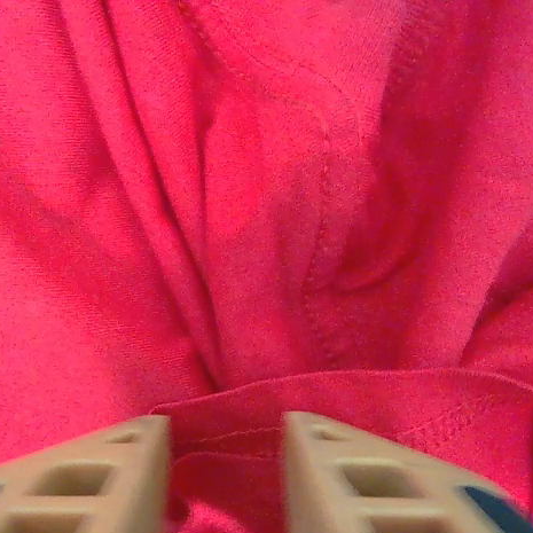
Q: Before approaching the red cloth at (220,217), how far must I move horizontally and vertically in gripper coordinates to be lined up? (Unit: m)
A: left: 0.002 m and up: 0.041 m
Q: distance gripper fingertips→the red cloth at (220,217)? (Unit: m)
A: 0.045 m
